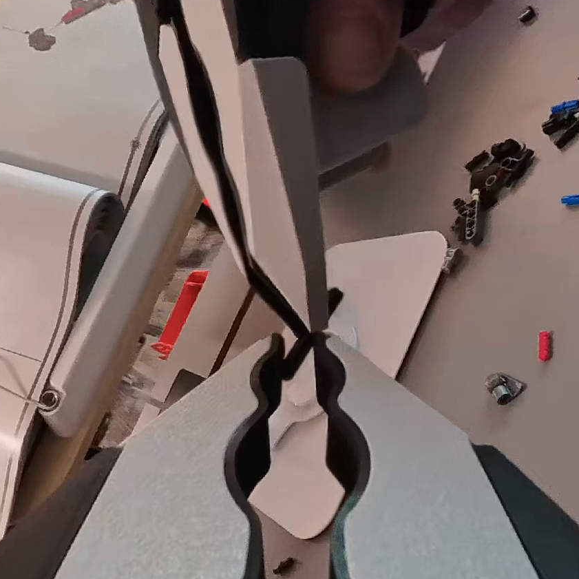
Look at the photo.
Question: Estimate the camera's range to pixel (562, 184). Answer in inches. Number only.
Answer: 12.7

Question: In three-dimensional space, how far apart are pixel (542, 448) and pixel (510, 421)? Answer in inches. Number only.
Answer: 0.9

Question: Seen from the camera, which is farther off, pixel (510, 421) or pixel (110, 454)?
Answer: pixel (510, 421)

Question: What's the camera depth reading for pixel (363, 296)? Answer in inches. Number only.
Answer: 16.6

